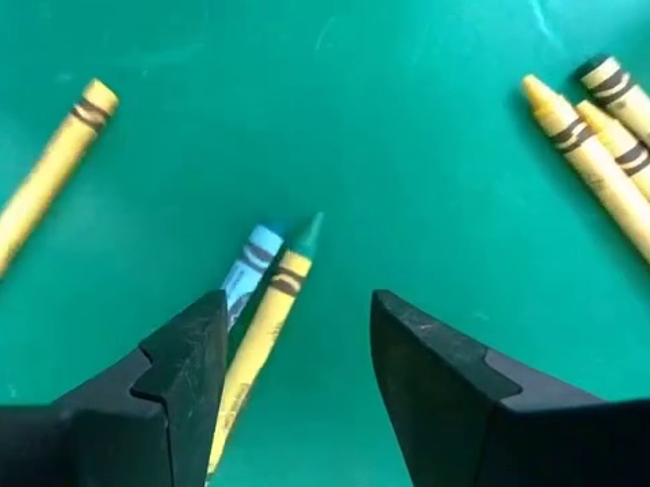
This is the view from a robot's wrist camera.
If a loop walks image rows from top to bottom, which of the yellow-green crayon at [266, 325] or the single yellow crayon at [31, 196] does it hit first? The single yellow crayon.
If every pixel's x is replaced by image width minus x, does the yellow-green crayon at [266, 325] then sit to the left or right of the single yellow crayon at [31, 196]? Left.
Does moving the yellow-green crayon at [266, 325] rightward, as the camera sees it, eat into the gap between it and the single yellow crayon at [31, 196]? No.
